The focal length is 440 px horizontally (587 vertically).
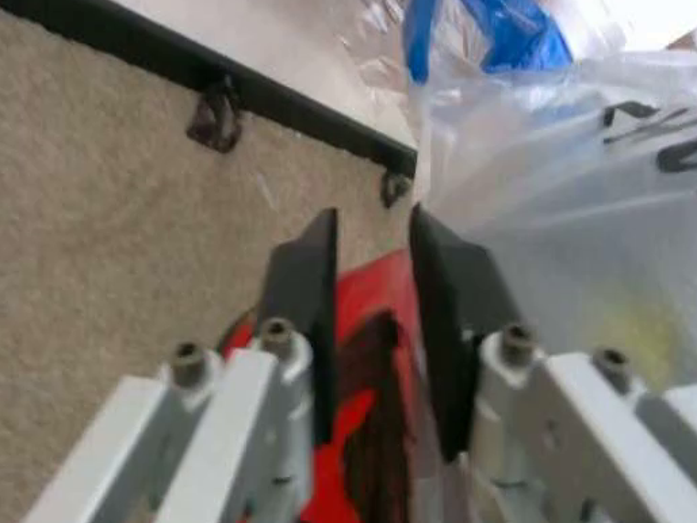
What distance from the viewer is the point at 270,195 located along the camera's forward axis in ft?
1.77

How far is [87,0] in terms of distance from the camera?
0.38 metres

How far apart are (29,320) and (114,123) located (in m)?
0.16

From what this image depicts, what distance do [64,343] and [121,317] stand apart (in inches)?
1.84

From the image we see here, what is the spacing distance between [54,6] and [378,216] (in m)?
0.46

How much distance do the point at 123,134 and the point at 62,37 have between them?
82mm

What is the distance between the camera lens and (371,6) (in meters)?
0.35

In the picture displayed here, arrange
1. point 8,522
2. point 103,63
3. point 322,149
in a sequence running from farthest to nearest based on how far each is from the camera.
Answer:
point 322,149 → point 103,63 → point 8,522

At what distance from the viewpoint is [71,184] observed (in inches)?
14.89

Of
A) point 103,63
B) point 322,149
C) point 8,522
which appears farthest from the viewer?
point 322,149

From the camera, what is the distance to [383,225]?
2.280 ft

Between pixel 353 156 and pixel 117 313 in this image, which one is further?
pixel 353 156

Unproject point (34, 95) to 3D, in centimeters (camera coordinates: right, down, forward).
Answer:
(-27.2, -10.8, 37.1)

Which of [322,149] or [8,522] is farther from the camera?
[322,149]

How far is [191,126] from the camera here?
1.554 ft

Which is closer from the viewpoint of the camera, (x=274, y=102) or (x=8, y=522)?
(x=8, y=522)

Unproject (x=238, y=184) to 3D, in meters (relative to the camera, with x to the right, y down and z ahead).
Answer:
(-0.127, -0.067, 0.509)

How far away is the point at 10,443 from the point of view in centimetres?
31.1

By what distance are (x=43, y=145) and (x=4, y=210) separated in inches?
2.15

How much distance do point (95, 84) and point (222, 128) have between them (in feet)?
0.43

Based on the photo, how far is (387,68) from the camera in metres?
0.38

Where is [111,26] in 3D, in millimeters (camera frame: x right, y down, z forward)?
(-222, -165, 401)

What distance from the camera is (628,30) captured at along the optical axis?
29.9cm
